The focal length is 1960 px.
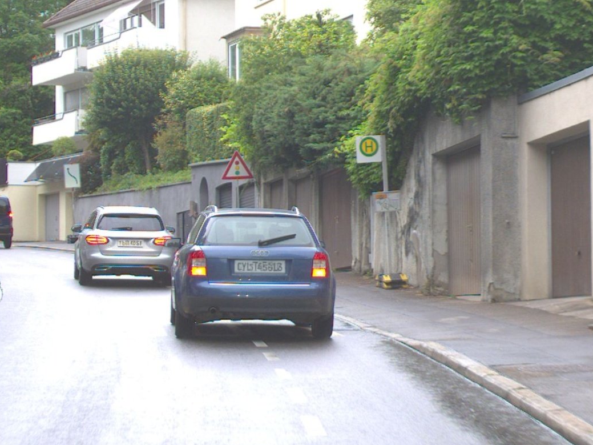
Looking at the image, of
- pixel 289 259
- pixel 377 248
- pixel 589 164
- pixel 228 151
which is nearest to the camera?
pixel 289 259

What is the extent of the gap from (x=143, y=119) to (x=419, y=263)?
3604cm

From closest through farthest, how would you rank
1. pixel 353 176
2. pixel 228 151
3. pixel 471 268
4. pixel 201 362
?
pixel 201 362 → pixel 471 268 → pixel 353 176 → pixel 228 151

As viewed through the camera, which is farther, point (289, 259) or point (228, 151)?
point (228, 151)

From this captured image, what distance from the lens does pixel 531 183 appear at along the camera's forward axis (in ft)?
91.3

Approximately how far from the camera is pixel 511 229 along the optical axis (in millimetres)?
27800

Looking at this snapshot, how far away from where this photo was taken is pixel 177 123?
2589 inches

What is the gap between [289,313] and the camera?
20.3 meters

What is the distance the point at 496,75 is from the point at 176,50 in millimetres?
42028

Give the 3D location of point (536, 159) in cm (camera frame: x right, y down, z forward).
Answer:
(343, -89, 2780)

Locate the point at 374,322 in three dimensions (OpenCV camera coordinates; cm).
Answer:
(97, 123, 2420)

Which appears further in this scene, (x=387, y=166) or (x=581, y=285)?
(x=387, y=166)

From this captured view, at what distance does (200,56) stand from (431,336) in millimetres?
48796

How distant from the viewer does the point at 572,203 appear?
89.5ft

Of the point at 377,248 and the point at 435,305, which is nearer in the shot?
the point at 435,305

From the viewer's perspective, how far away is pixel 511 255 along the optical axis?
91.1 feet

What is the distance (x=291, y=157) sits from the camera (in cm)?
4312

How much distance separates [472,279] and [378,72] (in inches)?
288

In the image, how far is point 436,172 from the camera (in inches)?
1293

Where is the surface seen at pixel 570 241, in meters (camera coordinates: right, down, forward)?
(3.83, 0.26, 27.27)

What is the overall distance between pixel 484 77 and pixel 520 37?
3.26ft

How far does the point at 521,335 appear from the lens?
66.9 feet

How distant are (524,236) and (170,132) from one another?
44.9 m
